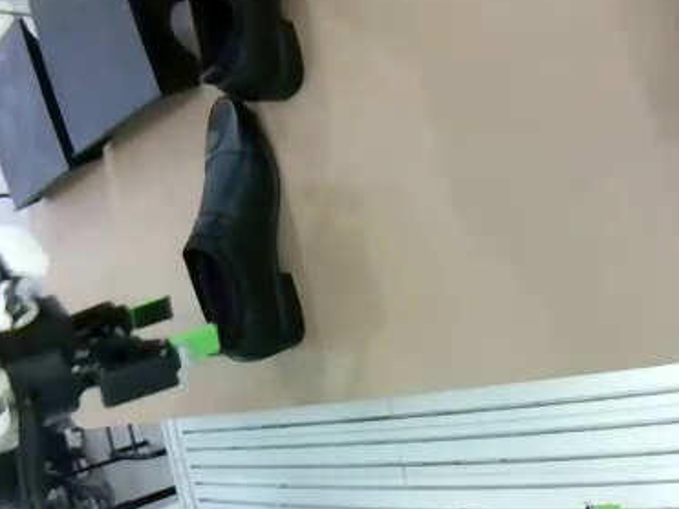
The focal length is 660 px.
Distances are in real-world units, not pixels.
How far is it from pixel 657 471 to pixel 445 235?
1.023ft

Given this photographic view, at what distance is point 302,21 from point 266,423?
0.568 metres

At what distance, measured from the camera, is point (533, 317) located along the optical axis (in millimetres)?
506

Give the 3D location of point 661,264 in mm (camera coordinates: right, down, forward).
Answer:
(228, 3, 436)

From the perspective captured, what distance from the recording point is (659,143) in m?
0.430

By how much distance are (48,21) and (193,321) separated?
0.449m

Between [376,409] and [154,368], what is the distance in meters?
0.394

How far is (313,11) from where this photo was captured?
2.084 feet

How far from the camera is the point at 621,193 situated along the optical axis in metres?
0.452

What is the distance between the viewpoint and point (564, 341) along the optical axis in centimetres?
49.1

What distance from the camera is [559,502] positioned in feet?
2.107

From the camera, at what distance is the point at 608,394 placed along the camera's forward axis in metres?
0.603

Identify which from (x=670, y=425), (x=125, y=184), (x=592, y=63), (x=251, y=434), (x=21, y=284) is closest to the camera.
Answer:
(x=21, y=284)

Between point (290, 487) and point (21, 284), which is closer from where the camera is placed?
point (21, 284)

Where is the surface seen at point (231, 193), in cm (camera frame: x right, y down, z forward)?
(-10.6, -6.1, 64.6)

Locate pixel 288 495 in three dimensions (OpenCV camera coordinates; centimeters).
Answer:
(-7.9, 34.8, 92.5)

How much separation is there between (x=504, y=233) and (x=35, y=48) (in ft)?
2.326

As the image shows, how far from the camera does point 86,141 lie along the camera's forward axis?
2.680 ft

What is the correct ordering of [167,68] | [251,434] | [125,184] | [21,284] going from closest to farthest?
[21,284] < [167,68] < [125,184] < [251,434]

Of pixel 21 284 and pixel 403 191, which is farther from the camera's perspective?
pixel 403 191

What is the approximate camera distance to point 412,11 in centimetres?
56.0

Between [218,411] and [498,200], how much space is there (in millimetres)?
445

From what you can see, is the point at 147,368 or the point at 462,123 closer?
the point at 147,368
